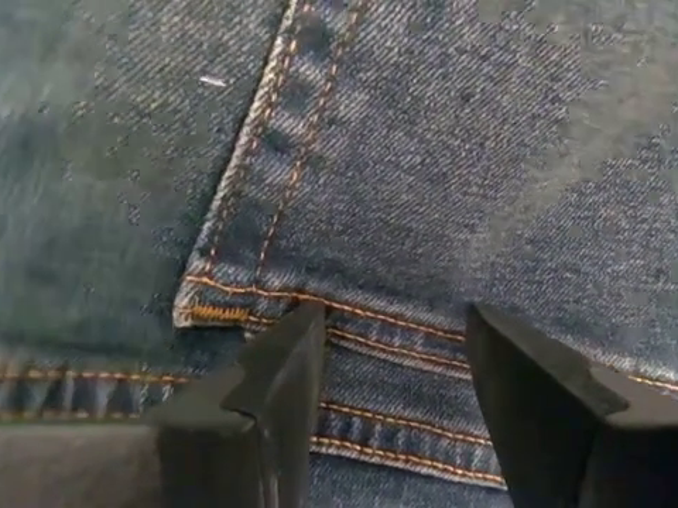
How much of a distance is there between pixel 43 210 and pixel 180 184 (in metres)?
0.029

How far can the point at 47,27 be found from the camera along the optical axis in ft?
0.303

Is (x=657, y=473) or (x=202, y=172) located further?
(x=202, y=172)

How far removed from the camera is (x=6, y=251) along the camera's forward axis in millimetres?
97

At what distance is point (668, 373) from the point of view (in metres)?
0.122

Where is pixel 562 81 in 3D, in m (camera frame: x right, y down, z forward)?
(0.051, -0.039, 0.102)

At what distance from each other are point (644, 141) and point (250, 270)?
9.8 cm

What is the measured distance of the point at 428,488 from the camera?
113mm

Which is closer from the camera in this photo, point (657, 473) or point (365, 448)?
point (657, 473)

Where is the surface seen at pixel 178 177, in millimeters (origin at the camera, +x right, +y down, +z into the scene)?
(-34, -16, 98)

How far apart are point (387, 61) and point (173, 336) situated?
77 millimetres

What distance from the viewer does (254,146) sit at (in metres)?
0.096

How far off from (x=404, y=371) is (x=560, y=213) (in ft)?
0.175

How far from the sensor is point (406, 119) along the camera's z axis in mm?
100

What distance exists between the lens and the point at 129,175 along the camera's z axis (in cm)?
9.8

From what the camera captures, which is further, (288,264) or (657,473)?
(288,264)

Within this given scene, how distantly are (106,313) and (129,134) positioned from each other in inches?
1.54

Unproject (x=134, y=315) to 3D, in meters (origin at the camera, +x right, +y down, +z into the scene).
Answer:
(-0.045, 0.014, 0.103)

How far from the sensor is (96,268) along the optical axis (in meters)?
0.100

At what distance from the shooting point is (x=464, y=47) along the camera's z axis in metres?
0.098

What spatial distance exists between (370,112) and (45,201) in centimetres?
7.1
